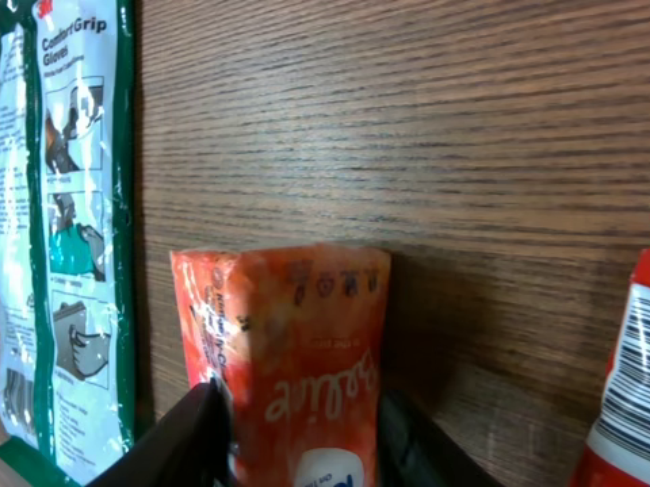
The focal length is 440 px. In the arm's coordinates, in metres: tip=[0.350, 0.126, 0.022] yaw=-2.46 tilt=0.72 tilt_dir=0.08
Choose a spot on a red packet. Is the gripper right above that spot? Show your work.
Red packet: pixel (282, 306)
Going straight down, the gripper lands at: (296, 403)
Gap right in the image ≈ 0.005 m (measured parallel to the ground, though from here the point appears left of the landing spot)
Gap up in the image ≈ 0.024 m
Image right, in the arm's axes = (cos(yaw), sin(yaw)) = (cos(-2.46), sin(-2.46)) = (-0.777, -0.630)
Image up, in the arm's axes = (-sin(yaw), cos(yaw)) = (0.630, -0.777)
Move = gap right × image right + gap up × image up = 0.005 × (-0.777, -0.630) + 0.024 × (0.630, -0.777) = (0.011, -0.022) m
Target = tip + move = (0.350, 0.126) + (0.011, -0.022) = (0.361, 0.104) m
Distance to move = √(0.011² + (-0.022)²) = 0.025 m
Lined up (within 0.02 m)? 0.025 ≥ 0.02, so no
